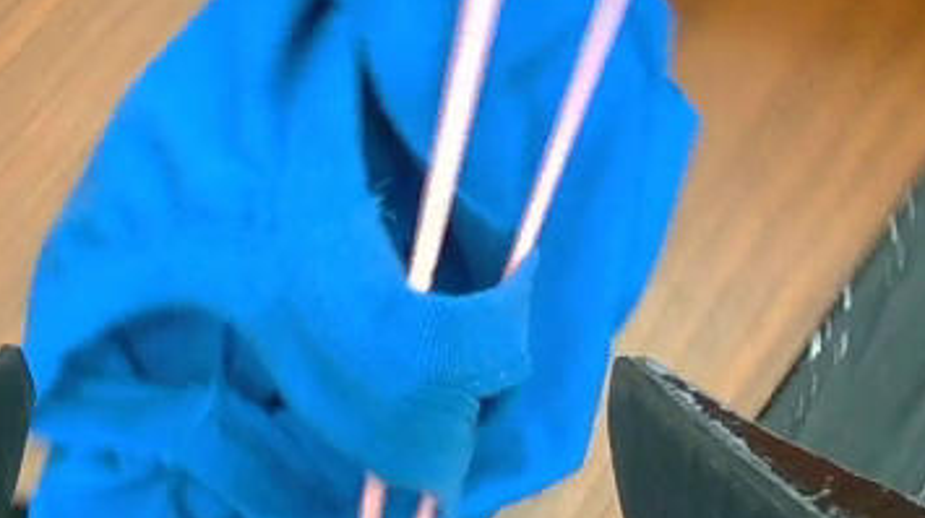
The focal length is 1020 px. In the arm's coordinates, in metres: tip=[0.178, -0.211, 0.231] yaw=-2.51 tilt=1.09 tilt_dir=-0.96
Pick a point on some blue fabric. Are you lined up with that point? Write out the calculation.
Blue fabric: at (235, 352)
Where the gripper would land if lowered straight down: (323, 418)
Offset right in the image ≈ -0.028 m
Offset up in the image ≈ 0.022 m
Image right, in the arm's axes = (cos(yaw), sin(yaw)) = (cos(-2.51), sin(-2.51)) = (-0.807, -0.590)
Image up, in the arm's axes = (-sin(yaw), cos(yaw)) = (0.590, -0.807)
Move = offset right × image right + offset up × image up = -0.028 × (-0.807, -0.590) + 0.022 × (0.590, -0.807) = (0.036, -0.001) m
Target = tip + move = (0.178, -0.211) + (0.036, -0.001) = (0.214, -0.212) m
Length of the move = √(0.036² + (-0.001)²) = 0.036 m
Lined up (within 0.02 m)? 0.036 ≥ 0.02, so no
